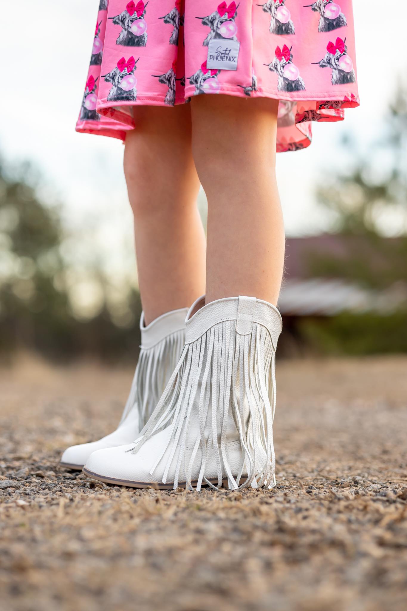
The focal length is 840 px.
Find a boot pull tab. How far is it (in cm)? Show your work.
Position in the image: (245, 315)
Edge pixels: (243, 335), (247, 297)
Size in pixels = √((247 - 243)² + (335 - 297)²) = 38 px
Physical size ≈ 4.5 cm
Depth = focal length × physical size / size in pixels = 840 × 4.5 / 38 = 99.5 cm
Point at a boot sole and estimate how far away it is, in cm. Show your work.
Position in the image: (146, 484)
Edge pixels: (85, 474), (227, 486)
Size in pixels = √((227 - 85)² + (486 - 474)²) = 143 px
Physical size ≈ 16.8 cm
Depth = focal length × physical size / size in pixels = 840 × 16.8 / 143 = 98.7 cm
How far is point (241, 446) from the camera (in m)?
0.995
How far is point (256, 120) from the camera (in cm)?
101.3
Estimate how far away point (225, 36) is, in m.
0.964
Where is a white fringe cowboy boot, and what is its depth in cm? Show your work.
Position in the image: (210, 407)
Edge pixels: (159, 487), (270, 304)
Size in pixels = √((270 - 159)² + (487 - 304)²) = 214 px
Physical size ≈ 25.3 cm
Depth = focal length × physical size / size in pixels = 840 × 25.3 / 214 = 99.3 cm
